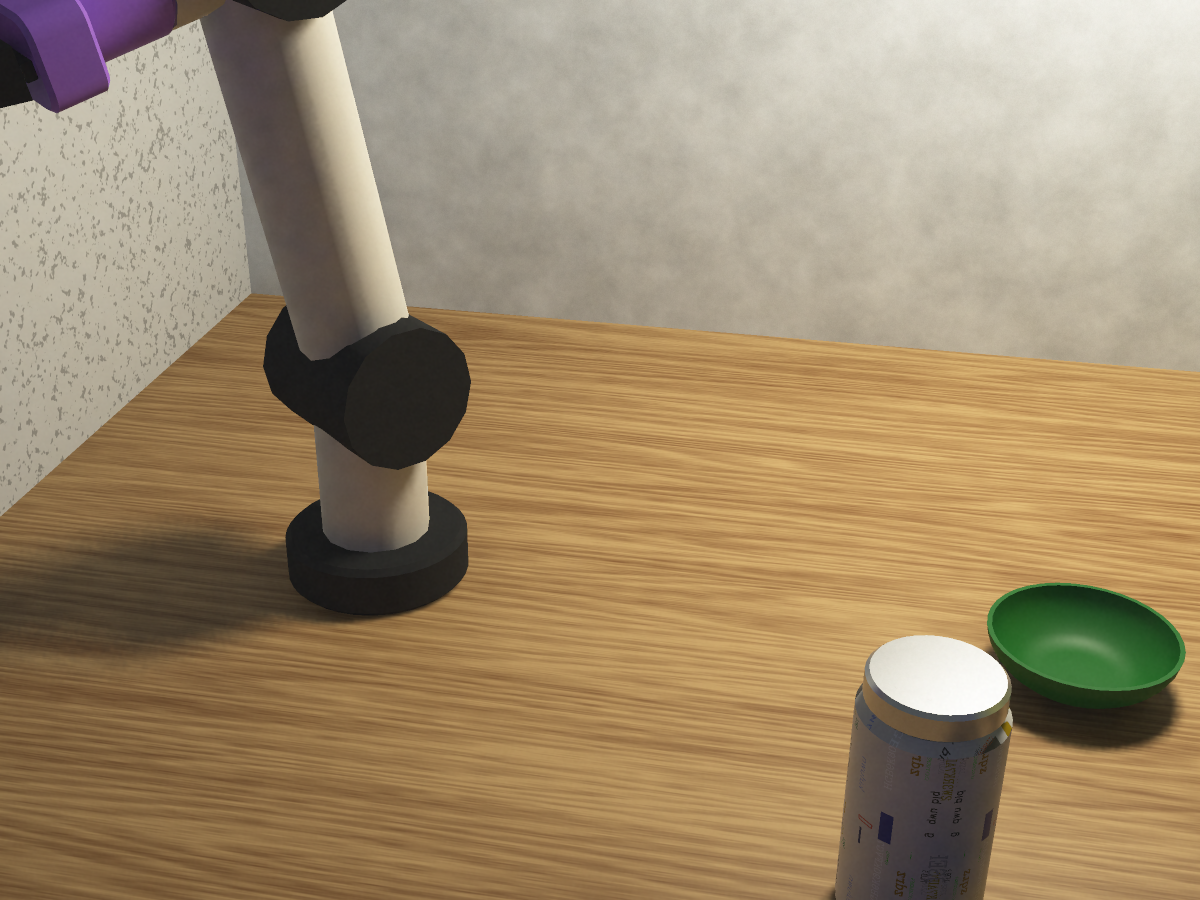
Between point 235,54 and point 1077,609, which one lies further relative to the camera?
point 1077,609

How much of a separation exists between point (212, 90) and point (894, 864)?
96.9 cm

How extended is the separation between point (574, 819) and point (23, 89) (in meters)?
0.455

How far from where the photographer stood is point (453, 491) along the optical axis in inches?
43.91

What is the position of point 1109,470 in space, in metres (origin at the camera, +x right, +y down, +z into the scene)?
(0.395, 0.016, 1.155)

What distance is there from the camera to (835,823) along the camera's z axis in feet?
2.601

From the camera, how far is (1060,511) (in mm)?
1097

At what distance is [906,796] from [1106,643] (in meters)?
0.323

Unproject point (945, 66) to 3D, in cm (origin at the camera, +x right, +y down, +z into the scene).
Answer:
(29.0, -32.2, 124.9)

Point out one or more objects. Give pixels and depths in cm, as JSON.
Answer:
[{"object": "bowl", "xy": [1084, 644], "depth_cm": 93.5}]

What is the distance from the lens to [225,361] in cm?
132.5

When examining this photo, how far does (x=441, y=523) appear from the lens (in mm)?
1003

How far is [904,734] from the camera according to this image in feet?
2.163

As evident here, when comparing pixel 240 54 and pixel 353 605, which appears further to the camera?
pixel 353 605

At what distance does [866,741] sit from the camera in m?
0.674

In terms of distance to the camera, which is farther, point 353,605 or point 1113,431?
point 1113,431

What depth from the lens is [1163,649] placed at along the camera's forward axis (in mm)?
904

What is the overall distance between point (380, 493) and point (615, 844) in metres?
0.290
